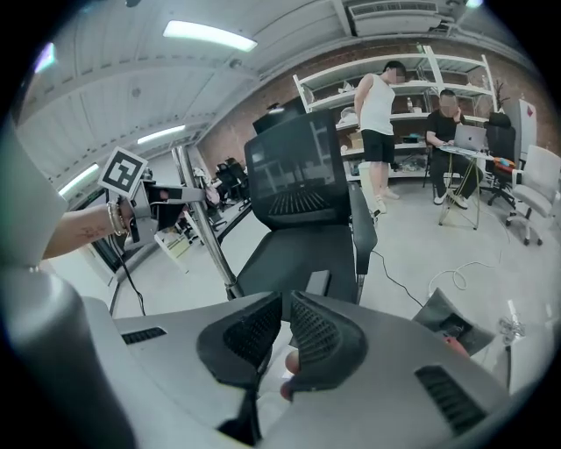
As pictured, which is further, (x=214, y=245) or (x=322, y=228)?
(x=322, y=228)

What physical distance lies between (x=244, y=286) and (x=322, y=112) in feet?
2.642

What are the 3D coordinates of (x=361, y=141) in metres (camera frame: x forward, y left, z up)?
(1.638, -1.164, 1.286)

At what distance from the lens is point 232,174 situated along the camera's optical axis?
2.873 meters

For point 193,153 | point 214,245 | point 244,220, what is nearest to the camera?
point 214,245

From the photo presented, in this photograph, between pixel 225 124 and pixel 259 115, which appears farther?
pixel 225 124

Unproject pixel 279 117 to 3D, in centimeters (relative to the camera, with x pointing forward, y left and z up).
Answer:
(215.5, 9.8, 211.3)

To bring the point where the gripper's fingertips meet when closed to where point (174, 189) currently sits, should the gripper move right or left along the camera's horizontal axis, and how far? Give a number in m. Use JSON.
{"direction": "left", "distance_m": 0.187}

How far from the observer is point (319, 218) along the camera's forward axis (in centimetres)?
63.9

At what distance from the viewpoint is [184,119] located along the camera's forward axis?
258.0 cm

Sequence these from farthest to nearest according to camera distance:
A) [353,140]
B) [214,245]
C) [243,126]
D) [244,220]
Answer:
[243,126] > [244,220] > [353,140] > [214,245]

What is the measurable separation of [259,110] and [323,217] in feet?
11.416

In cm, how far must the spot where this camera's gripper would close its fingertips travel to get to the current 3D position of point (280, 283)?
39.5

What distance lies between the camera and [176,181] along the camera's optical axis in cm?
398.8

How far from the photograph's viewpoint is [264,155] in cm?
63.4

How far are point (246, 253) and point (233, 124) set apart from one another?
12.042 feet

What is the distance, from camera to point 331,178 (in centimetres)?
50.5

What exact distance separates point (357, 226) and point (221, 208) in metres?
4.148

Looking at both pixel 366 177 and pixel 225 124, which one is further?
pixel 225 124

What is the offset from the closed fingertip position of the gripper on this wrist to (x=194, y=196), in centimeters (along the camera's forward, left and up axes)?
(12.5, 17.1, 11.3)

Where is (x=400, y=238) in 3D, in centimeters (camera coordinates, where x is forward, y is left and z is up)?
(93.2, -99.9, -10.4)

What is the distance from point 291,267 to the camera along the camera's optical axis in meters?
0.519

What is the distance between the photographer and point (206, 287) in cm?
135.2

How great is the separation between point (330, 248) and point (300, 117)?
0.600 m

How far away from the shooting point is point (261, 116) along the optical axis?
2641 millimetres

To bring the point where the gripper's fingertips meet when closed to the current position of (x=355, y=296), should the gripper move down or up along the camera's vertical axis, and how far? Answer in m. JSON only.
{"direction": "down", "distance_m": 0.150}

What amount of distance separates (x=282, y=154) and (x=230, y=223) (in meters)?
0.410
